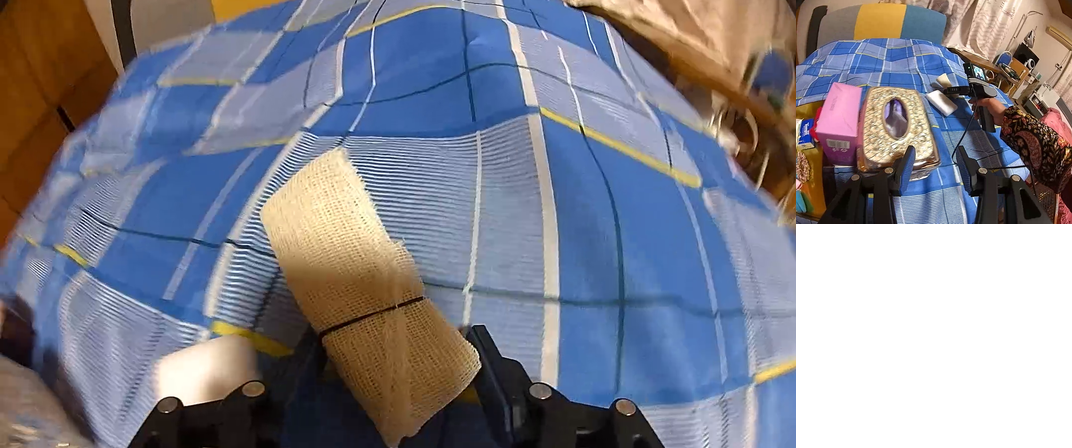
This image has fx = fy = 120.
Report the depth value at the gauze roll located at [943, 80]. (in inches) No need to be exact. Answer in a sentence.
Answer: I'd estimate 17 inches.
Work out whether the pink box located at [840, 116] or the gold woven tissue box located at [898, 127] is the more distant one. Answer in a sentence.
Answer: It would be the gold woven tissue box.
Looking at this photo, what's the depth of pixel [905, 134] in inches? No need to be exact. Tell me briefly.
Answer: Roughly 6 inches.
